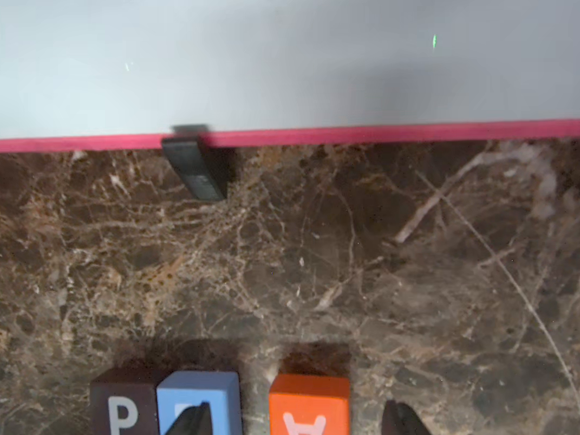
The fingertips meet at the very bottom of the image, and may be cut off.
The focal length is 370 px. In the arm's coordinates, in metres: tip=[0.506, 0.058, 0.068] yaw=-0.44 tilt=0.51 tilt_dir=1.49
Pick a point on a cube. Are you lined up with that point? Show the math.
Cube: at (124, 404)
Spot straight below the gripper: (318, 355)
Offset right in the image ≈ -0.077 m
Offset up in the image ≈ -0.020 m
Image right, in the arm's axes = (cos(yaw), sin(yaw)) = (cos(-0.44), sin(-0.44)) = (0.905, -0.426)
Image up, in the arm's axes = (-sin(yaw), cos(yaw)) = (0.426, 0.905)
Move = offset right × image right + offset up × image up = -0.077 × (0.905, -0.426) + (-0.020) × (0.426, 0.905) = (-0.078, 0.015) m
New position = tip + move = (0.506, 0.058) + (-0.078, 0.015) = (0.428, 0.073) m
Distance to move = √((-0.078)² + 0.015²) = 0.079 m
Lined up (within 0.02 m)? 0.079 ≥ 0.02, so no
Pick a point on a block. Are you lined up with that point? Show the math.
Block: at (308, 400)
Spot straight below the gripper: (318, 355)
Offset right in the image ≈ -0.002 m
Offset up in the image ≈ -0.011 m
Image right, in the arm's axes = (cos(yaw), sin(yaw)) = (cos(-0.44), sin(-0.44)) = (0.905, -0.426)
Image up, in the arm's axes = (-sin(yaw), cos(yaw)) = (0.426, 0.905)
Move = offset right × image right + offset up × image up = -0.002 × (0.905, -0.426) + (-0.011) × (0.426, 0.905) = (-0.006, -0.009) m
New position = tip + move = (0.506, 0.058) + (-0.006, -0.009) = (0.500, 0.049) m
Distance to move = √((-0.006)² + (-0.009)²) = 0.011 m
Lined up (within 0.02 m)? 0.011 < 0.02, so yes
